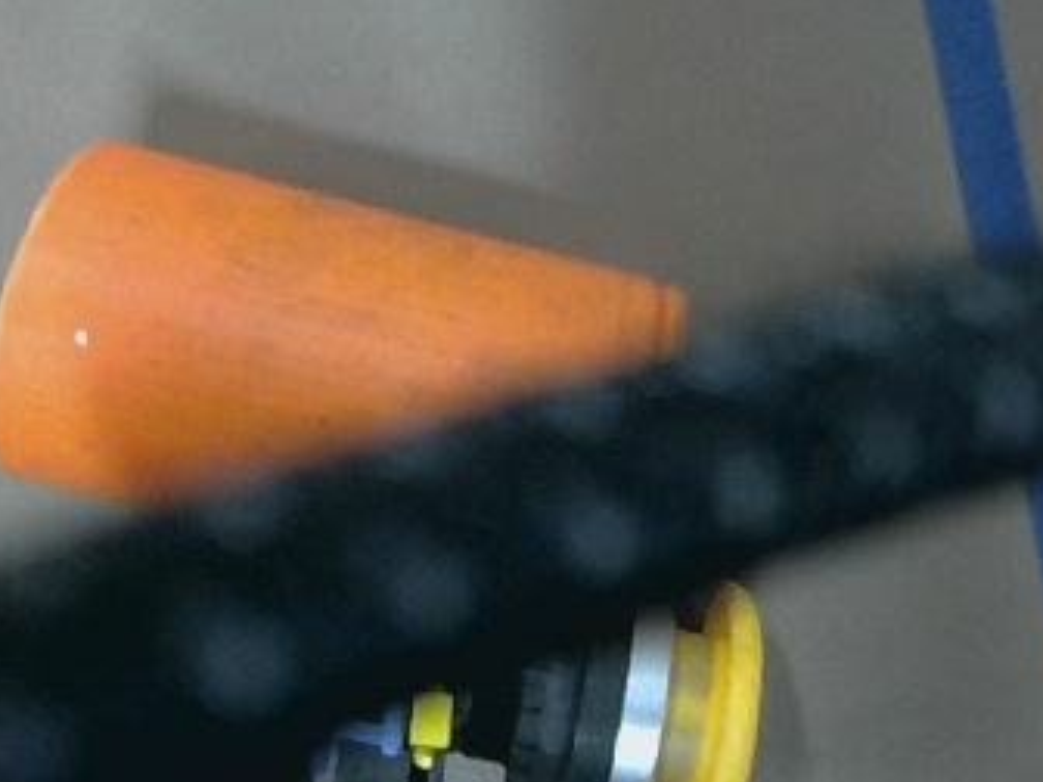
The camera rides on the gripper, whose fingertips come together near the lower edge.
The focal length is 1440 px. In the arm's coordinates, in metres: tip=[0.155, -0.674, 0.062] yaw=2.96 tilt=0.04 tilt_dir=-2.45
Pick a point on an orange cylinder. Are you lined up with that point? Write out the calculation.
Orange cylinder: at (203, 327)
Going straight down, the gripper lands at: (716, 642)
Offset right in the image ≈ -0.061 m
Offset up in the image ≈ 0.047 m
Image right, in the arm's axes = (cos(yaw), sin(yaw)) = (cos(2.96), sin(2.96)) = (-0.984, 0.181)
Image up, in the arm's axes = (-sin(yaw), cos(yaw)) = (-0.181, -0.984)
Move = offset right × image right + offset up × image up = -0.061 × (-0.984, 0.181) + 0.047 × (-0.181, -0.984) = (0.052, -0.057) m
Target = tip + move = (0.155, -0.674) + (0.052, -0.057) = (0.207, -0.731) m
Length of the move = √(0.052² + (-0.057)²) = 0.077 m
Lined up (within 0.02 m)? 0.077 ≥ 0.02, so no
